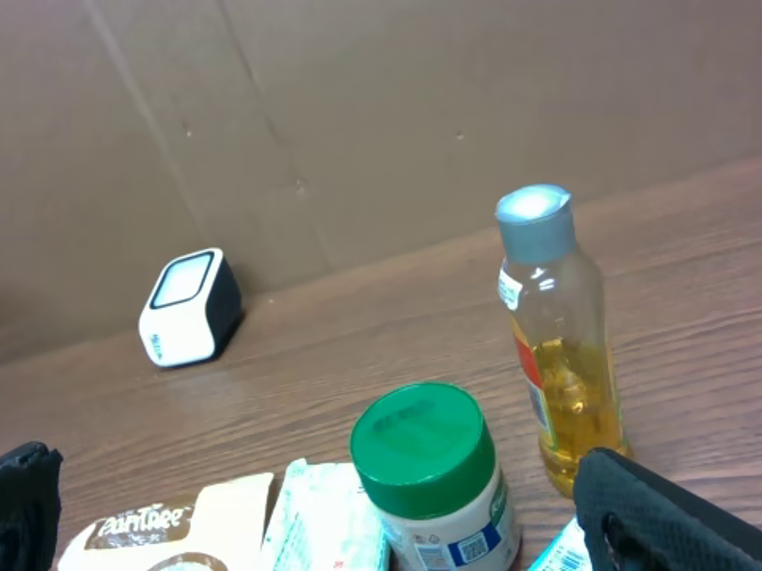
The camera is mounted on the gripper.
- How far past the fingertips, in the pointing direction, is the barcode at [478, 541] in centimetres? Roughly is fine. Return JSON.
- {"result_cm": 9}
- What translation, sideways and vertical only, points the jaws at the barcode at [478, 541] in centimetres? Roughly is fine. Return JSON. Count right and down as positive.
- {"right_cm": 7, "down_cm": 13}
